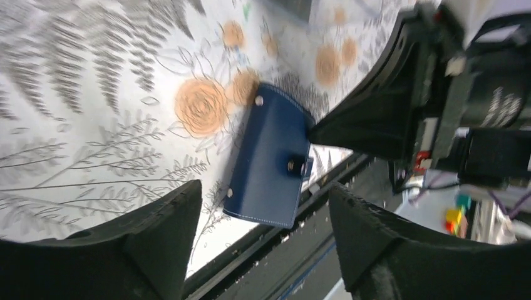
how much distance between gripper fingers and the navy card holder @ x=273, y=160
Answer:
Approx. 6.9 centimeters
